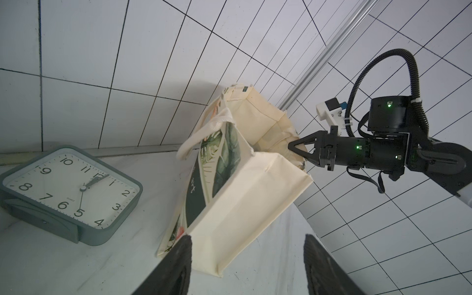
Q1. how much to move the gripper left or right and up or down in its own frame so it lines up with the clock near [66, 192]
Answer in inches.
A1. In the end effector's frame, pointing the fingers straight at the clock near [66, 192] calls for a shift of 10.3 in left and 3.0 in down.

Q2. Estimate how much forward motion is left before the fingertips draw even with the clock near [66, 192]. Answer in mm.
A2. About 127 mm along the axis.

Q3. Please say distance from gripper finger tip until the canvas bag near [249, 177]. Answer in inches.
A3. The canvas bag near [249, 177] is 3.5 in away.

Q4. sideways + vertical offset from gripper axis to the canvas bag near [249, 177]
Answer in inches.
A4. The gripper should go 0.3 in right and 0.9 in down.

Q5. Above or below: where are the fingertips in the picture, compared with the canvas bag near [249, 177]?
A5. In the picture, the fingertips are below the canvas bag near [249, 177].

